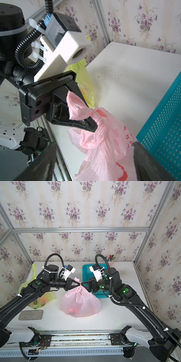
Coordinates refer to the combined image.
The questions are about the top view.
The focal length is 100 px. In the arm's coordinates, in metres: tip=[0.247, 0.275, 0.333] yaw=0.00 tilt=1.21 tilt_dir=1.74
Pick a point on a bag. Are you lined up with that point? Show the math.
Bag: at (104, 141)
Going straight down, the gripper lands at: (135, 173)
Error right in the picture ≈ -0.008 m
Error up in the picture ≈ 0.020 m
Picture right, in the arm's axes = (cos(yaw), sin(yaw)) = (cos(0.00), sin(0.00)) = (1.000, 0.000)
Picture up, in the arm's axes = (-sin(yaw), cos(yaw)) = (0.000, 1.000)
Move = error right × picture right + error up × picture up = -0.008 × (1.000, 0.000) + 0.020 × (0.000, 1.000) = (-0.008, 0.020) m
Goal = tip + move = (0.247, 0.275) + (-0.008, 0.020) = (0.239, 0.295) m
Length of the move = √((-0.008)² + 0.020²) = 0.022 m
Lined up (within 0.02 m)? 0.022 ≥ 0.02, so no
